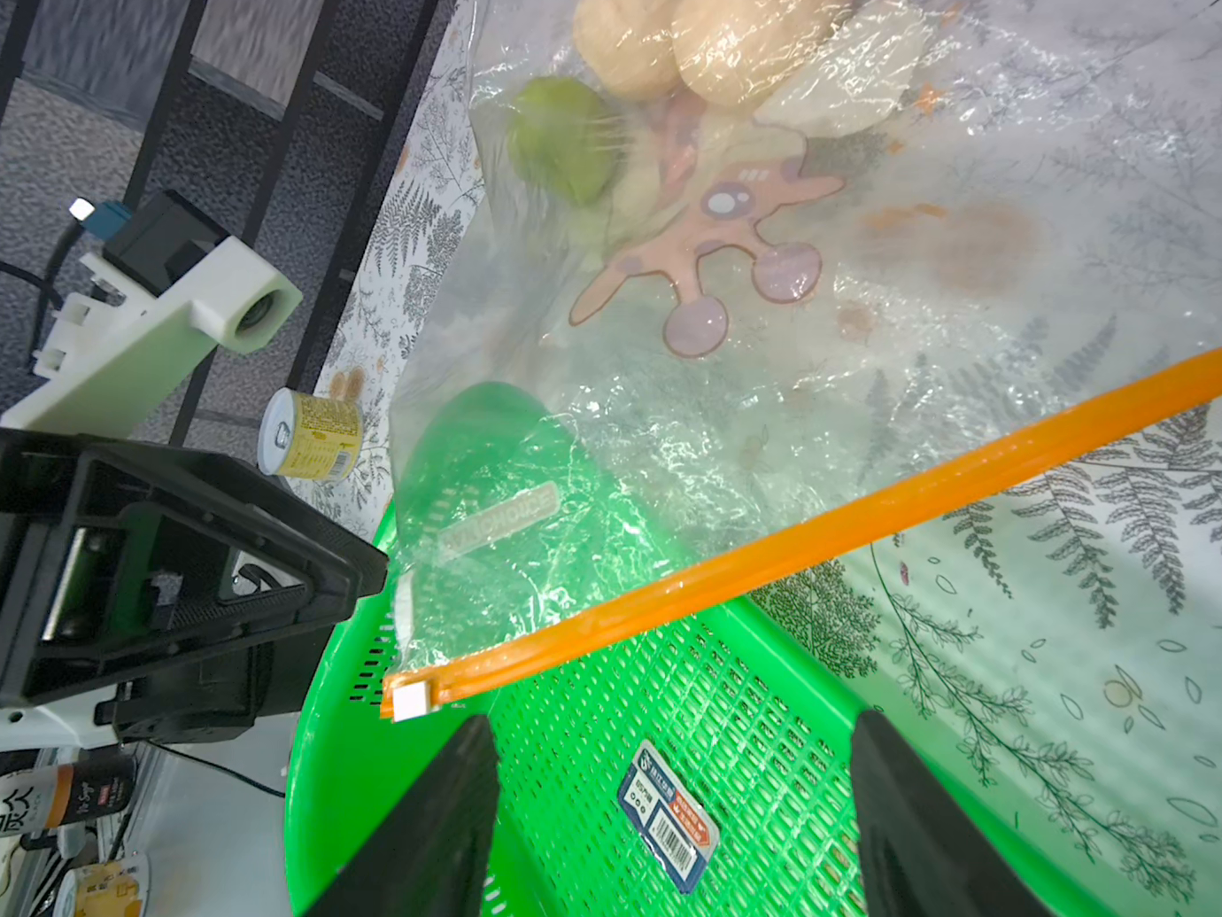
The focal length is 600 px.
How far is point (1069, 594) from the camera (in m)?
0.21
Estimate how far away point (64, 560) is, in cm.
15.8
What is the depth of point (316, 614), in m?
0.20
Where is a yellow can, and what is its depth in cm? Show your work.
Position in the image: (311, 429)
Edges: (260, 429), (360, 443)
Size in pixels = √((360 − 260)² + (443 − 429)²) = 101 px
Real size ≈ 9.1 cm
Depth = focal length × real size / size in pixels = 600 × 9.1 / 101 = 54.1 cm
